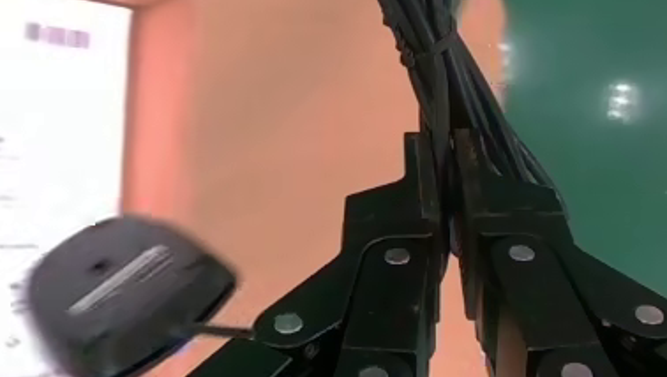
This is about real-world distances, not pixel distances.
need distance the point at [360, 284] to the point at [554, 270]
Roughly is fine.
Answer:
3 centimeters
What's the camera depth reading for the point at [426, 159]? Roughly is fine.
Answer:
14 centimeters
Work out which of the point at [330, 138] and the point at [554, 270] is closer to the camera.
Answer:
the point at [554, 270]
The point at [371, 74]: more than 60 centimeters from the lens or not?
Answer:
no
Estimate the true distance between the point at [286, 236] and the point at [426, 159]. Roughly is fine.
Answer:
27 centimeters
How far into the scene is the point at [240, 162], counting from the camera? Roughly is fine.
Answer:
40 centimeters
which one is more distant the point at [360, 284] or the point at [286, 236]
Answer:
the point at [286, 236]
